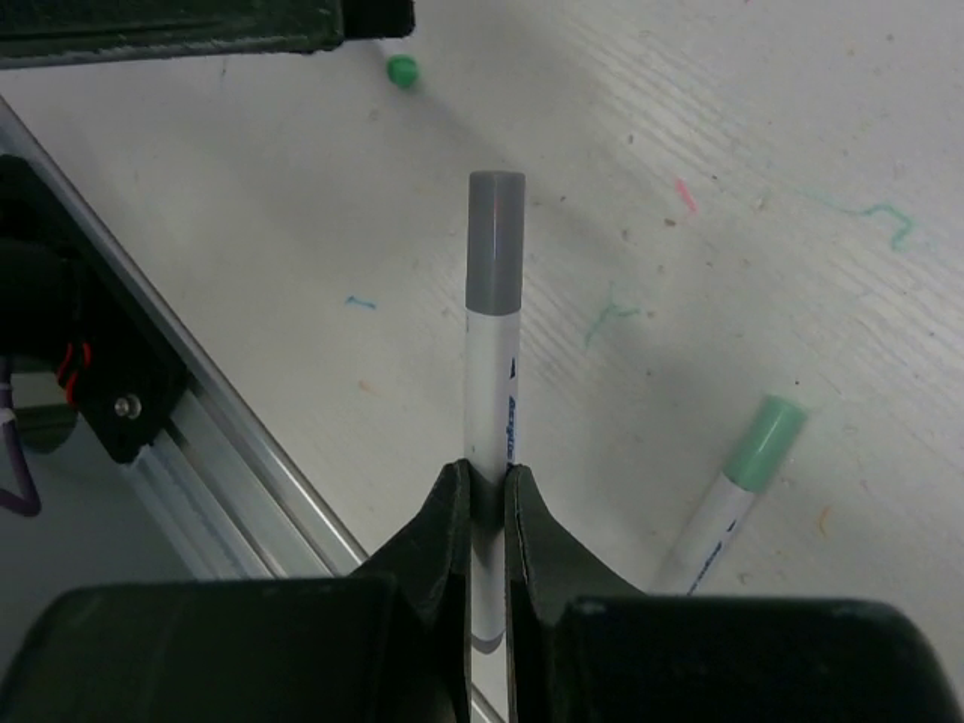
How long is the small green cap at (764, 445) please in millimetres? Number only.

31

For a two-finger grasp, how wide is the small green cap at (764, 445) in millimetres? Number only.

13

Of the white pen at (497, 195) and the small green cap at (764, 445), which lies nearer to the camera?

white pen

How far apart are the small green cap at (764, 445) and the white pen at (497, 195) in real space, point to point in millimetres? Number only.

124

